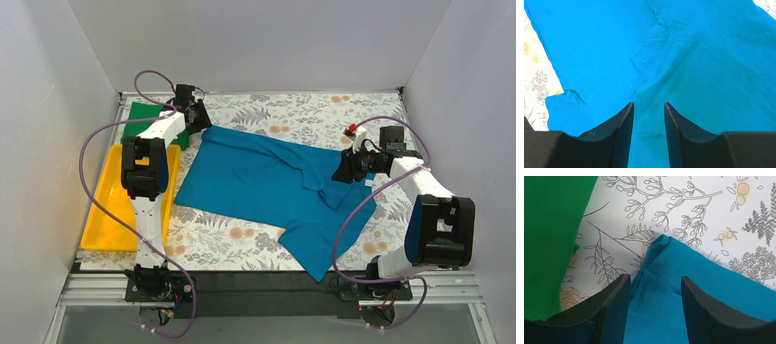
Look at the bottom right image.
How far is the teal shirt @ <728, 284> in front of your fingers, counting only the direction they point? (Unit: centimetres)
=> 2.0
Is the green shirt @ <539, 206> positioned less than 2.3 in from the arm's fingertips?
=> no
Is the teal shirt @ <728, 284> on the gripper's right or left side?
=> right
